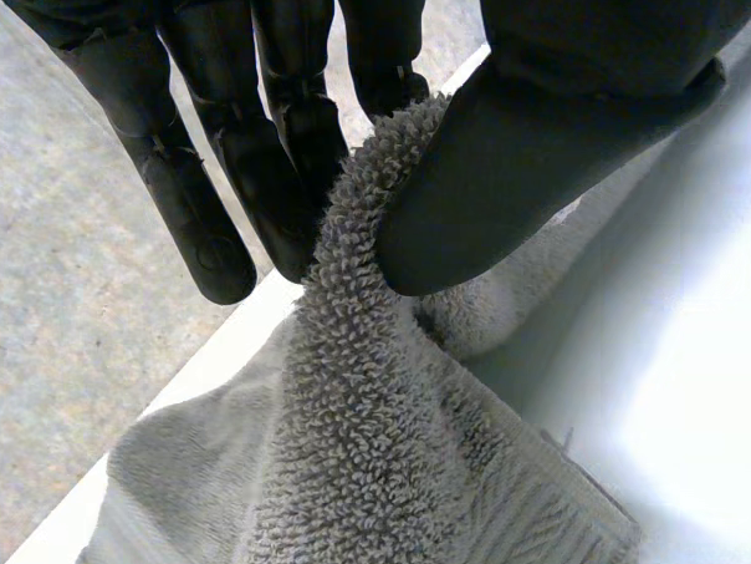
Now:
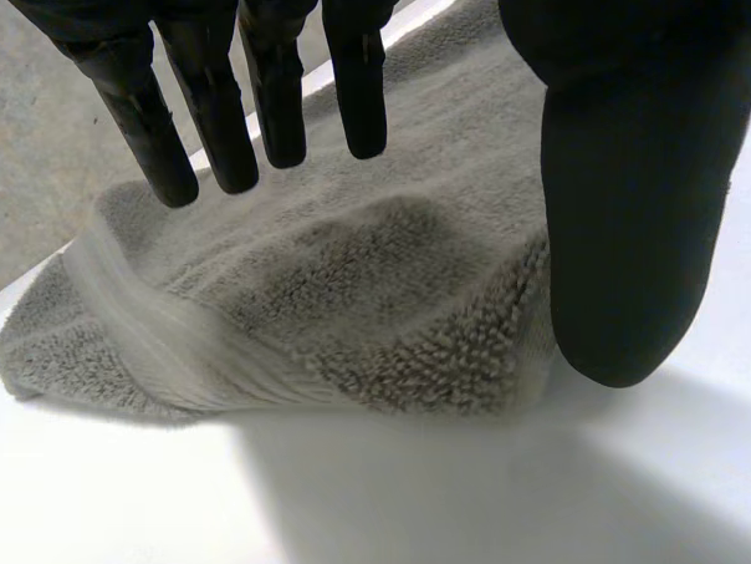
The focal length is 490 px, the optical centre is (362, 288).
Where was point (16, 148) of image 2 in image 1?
[20, 393]
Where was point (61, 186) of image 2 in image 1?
[70, 418]
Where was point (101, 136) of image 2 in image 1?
[105, 357]
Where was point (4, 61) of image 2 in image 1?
[2, 311]
